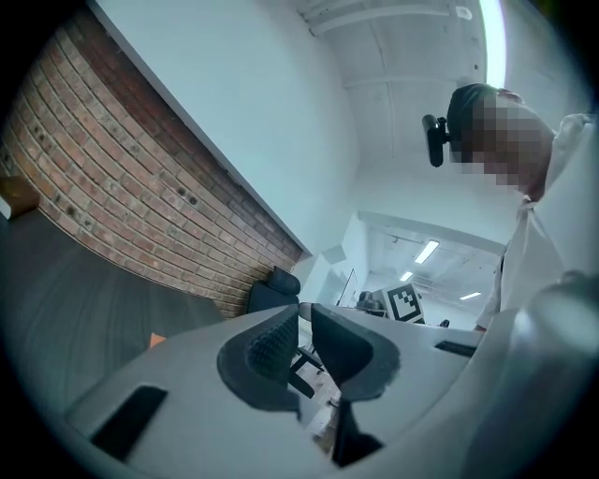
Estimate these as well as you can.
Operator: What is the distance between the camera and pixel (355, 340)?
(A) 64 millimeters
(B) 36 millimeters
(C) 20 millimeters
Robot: (A)
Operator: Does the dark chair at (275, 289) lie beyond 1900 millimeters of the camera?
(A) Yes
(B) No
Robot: (B)
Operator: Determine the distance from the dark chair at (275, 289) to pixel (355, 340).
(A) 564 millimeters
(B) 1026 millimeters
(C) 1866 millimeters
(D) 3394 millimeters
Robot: (B)
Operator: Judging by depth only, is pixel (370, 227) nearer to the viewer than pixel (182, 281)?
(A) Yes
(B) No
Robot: (B)
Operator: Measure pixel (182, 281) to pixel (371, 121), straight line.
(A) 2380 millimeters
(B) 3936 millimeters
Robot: (A)
